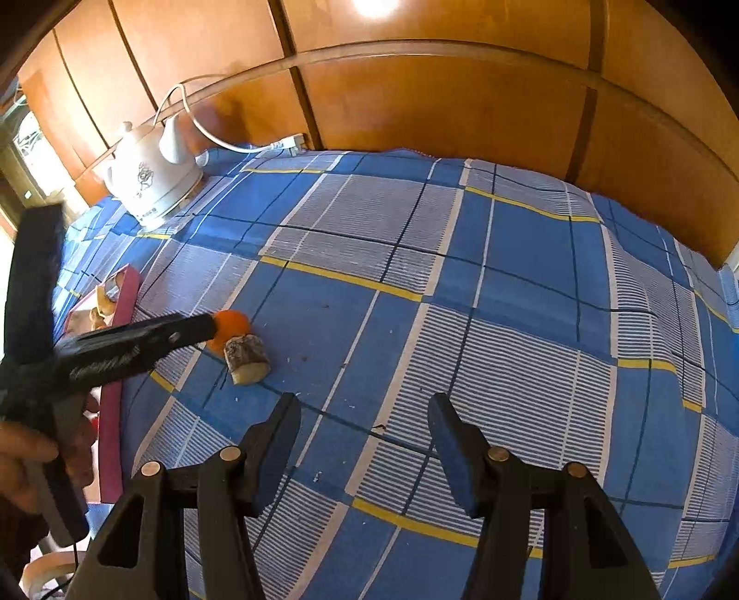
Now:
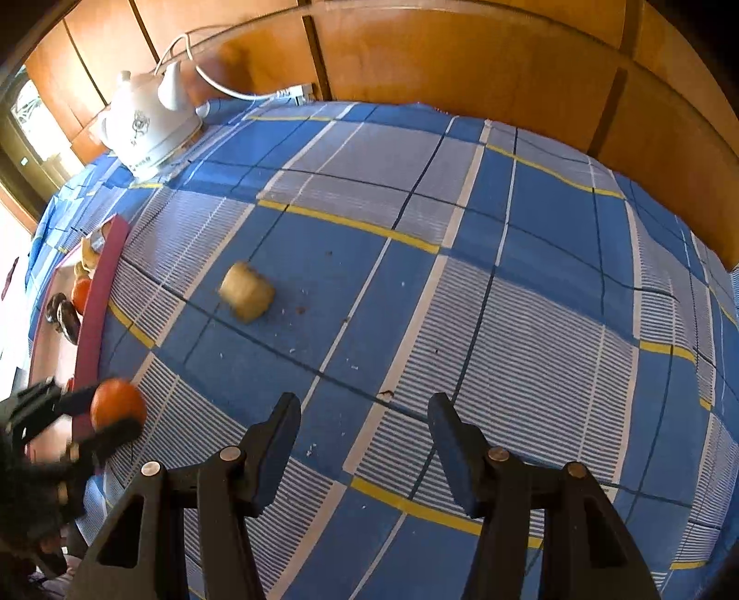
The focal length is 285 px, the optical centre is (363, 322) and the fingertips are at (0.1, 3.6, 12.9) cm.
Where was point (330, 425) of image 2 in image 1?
[332, 455]
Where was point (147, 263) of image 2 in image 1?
[161, 314]
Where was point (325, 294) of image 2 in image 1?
[324, 344]
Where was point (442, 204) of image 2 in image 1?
[425, 254]
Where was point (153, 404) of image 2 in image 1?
[176, 441]
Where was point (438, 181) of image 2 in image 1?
[420, 231]
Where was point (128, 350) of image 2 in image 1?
[149, 393]
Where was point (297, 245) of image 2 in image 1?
[297, 299]
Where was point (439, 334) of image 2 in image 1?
[423, 374]
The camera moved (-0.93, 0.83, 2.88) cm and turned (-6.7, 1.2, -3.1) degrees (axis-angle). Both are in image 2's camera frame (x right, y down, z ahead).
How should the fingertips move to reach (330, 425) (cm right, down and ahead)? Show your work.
Same point in image 1: (332, 455)
Lens distortion: too large to triangulate
Depth by eye ≈ 15.2 cm
Right of the camera ≈ -1.9 cm
Down from the camera ≈ 5.8 cm
Offset = (right, down, depth) - fingertips = (-1.9, 5.8, 15.2) - (0.1, 3.6, 12.9) = (-2.0, 2.2, 2.3) cm
Between the fingers? no
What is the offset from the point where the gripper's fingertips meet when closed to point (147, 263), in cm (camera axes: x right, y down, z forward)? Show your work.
Same point in image 1: (161, 314)
Lens distortion: too large to triangulate
Depth by eye ≈ 22.0 cm
Right of the camera ≈ -21.7 cm
Down from the camera ≈ -5.9 cm
Offset = (right, down, depth) - fingertips = (-21.7, -5.9, 22.0) - (0.1, 3.6, 12.9) = (-21.8, -9.5, 9.1) cm
Between the fingers? no
